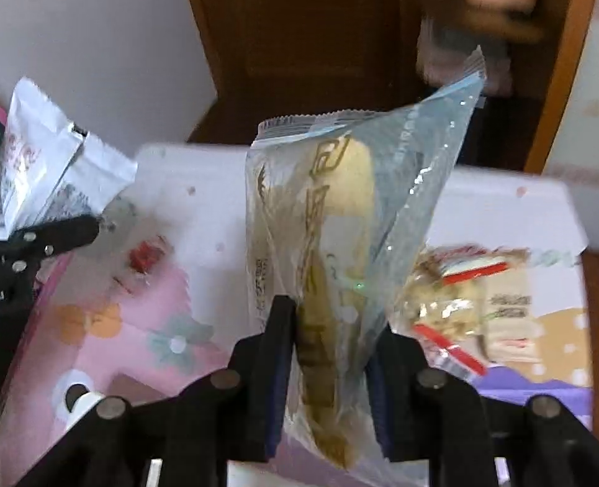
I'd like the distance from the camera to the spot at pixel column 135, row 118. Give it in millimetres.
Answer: 1228 millimetres
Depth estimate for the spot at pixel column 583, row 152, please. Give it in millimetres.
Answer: 740 millimetres
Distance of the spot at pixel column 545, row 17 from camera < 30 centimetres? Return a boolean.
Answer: false
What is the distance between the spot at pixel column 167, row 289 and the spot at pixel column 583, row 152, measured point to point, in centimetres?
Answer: 96.3 centimetres
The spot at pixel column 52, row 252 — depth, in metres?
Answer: 0.162 metres
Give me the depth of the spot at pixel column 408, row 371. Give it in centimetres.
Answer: 8.4 centimetres
